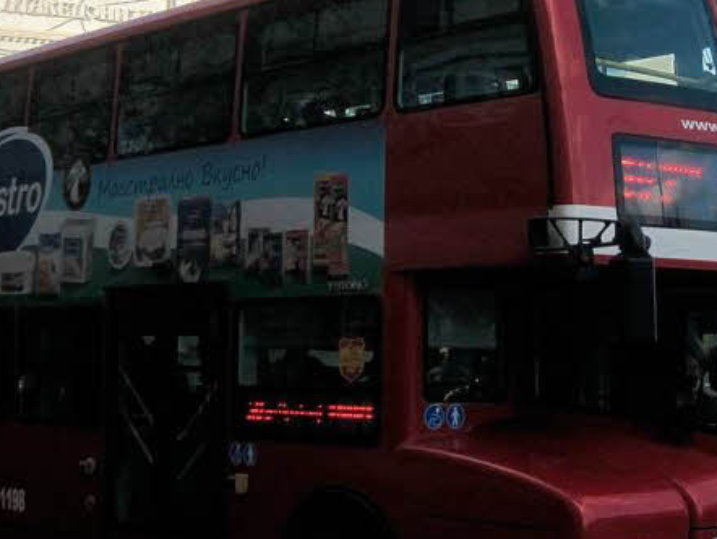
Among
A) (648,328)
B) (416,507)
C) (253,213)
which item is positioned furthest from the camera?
(253,213)

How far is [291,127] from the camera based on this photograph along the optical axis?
9.14m

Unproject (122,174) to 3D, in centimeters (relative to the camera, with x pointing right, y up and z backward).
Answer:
(-162, 66, -1067)

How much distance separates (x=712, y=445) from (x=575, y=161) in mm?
1701

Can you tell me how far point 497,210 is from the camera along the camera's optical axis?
24.9 ft

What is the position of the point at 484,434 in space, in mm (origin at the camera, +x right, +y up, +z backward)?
(646, -845, -7781)

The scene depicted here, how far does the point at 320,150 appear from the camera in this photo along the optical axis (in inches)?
349

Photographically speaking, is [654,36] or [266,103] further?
[266,103]

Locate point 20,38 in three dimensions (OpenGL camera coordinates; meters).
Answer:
(-11.77, 8.09, -54.17)

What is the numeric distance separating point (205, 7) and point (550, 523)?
4.79m

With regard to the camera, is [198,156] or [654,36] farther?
[198,156]

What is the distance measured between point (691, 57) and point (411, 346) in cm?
214

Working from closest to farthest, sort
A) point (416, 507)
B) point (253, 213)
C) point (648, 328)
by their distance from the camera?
point (648, 328) → point (416, 507) → point (253, 213)

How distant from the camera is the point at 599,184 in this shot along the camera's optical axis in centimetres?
722

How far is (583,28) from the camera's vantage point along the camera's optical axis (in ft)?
24.6

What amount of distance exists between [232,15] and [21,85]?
2.83 meters

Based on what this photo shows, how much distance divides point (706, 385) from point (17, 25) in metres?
50.0

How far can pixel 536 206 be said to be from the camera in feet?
24.1

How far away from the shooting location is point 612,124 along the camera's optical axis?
24.2 feet

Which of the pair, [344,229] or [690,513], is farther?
[344,229]

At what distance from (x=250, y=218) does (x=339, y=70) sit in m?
1.13

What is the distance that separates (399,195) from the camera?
820cm

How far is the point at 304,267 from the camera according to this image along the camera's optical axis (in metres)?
8.89
